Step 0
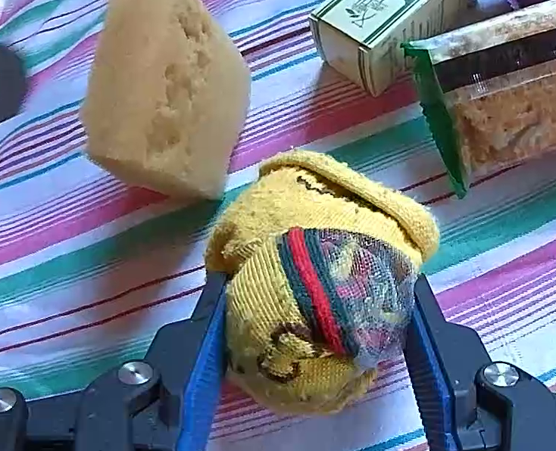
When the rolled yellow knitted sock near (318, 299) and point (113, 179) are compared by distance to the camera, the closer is the rolled yellow knitted sock near (318, 299).
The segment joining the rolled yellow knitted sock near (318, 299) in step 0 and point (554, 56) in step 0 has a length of 0.12m.
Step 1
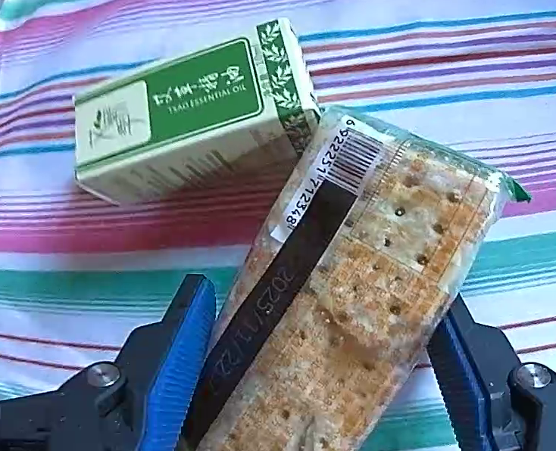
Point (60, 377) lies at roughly 0.14m from the camera.
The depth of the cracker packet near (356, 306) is 0.10m.
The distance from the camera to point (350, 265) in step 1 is 0.10m.
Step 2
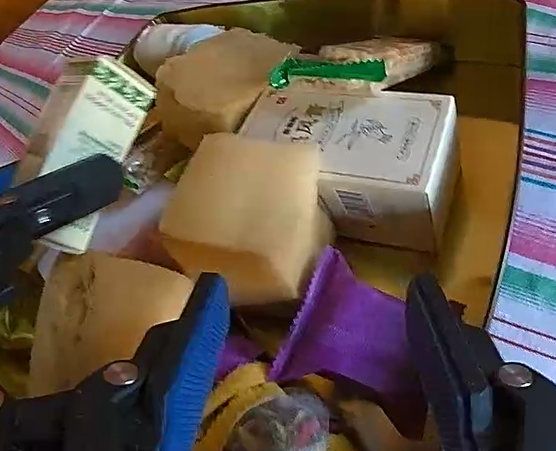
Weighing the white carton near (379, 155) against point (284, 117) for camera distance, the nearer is the white carton near (379, 155).
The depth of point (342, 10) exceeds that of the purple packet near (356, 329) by 0.10m.
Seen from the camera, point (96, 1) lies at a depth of 0.51m.
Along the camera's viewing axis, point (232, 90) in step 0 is 0.18m out.
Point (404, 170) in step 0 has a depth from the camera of 0.17m.
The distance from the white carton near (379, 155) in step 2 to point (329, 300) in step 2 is 0.06m.
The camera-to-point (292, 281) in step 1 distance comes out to 0.11m.
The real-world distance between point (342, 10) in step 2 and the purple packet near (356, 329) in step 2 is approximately 0.19m.
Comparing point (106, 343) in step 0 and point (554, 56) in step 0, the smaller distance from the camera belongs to point (554, 56) in step 0.
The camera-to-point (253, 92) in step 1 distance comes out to 0.12m.
